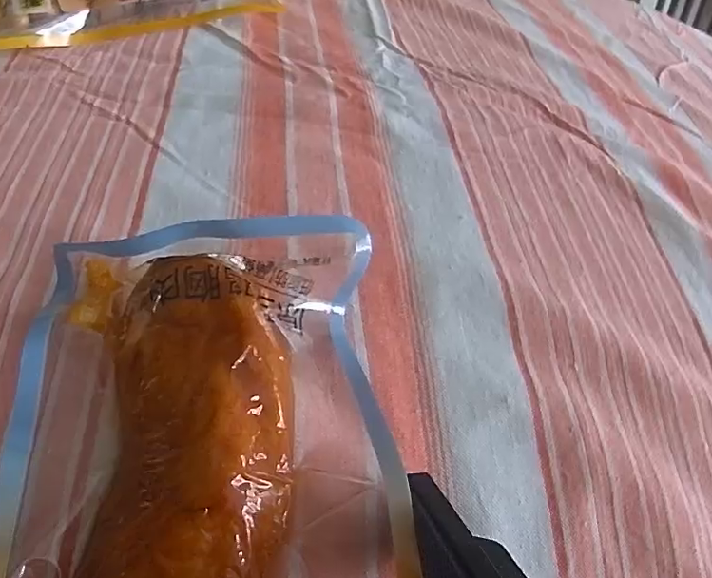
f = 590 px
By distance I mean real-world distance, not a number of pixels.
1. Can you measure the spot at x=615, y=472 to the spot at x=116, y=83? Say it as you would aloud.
twenty-two centimetres
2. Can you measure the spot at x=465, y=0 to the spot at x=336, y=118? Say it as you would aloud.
twenty centimetres
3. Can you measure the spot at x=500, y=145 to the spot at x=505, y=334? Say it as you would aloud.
ten centimetres
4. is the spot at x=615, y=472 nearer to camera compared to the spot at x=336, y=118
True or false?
true
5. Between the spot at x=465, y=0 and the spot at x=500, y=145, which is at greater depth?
the spot at x=465, y=0
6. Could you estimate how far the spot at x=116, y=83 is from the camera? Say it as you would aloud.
twenty-one centimetres
